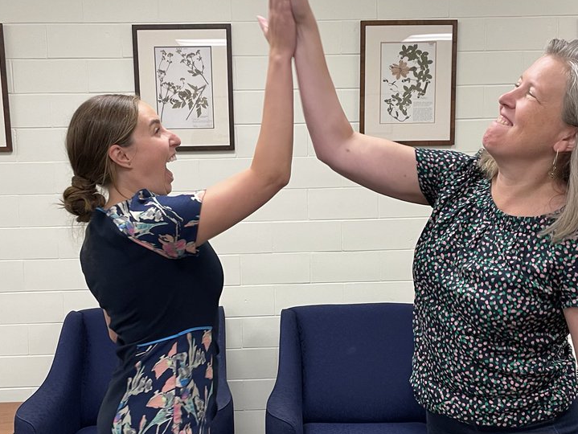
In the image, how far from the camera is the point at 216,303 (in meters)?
1.62

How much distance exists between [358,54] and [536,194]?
1847 mm

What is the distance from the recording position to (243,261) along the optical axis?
3.07 meters

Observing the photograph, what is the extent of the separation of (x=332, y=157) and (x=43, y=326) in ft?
6.77

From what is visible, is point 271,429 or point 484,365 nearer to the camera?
point 484,365

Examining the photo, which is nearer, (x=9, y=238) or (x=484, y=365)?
(x=484, y=365)

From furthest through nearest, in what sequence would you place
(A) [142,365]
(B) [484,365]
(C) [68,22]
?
1. (C) [68,22]
2. (A) [142,365]
3. (B) [484,365]

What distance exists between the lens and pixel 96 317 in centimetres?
294

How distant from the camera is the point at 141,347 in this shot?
1.49m

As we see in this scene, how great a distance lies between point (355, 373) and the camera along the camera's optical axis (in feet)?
9.34

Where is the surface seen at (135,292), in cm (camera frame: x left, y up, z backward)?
(33, -16, -144)

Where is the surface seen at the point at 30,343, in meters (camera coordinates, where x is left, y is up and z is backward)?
(1.17, -0.58, -3.06)

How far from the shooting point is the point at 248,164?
3013 millimetres

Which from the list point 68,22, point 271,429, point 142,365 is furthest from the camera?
point 68,22

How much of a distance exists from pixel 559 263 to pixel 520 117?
0.29 metres

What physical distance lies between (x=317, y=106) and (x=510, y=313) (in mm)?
590

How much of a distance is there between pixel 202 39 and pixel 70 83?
1.99 ft

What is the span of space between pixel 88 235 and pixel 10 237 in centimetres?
173

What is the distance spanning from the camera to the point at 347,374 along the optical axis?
285 centimetres

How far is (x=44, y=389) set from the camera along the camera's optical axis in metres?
2.60

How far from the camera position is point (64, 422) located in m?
2.62

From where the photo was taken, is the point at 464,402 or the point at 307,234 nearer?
the point at 464,402

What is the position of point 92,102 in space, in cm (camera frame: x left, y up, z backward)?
(45, 26, -155)
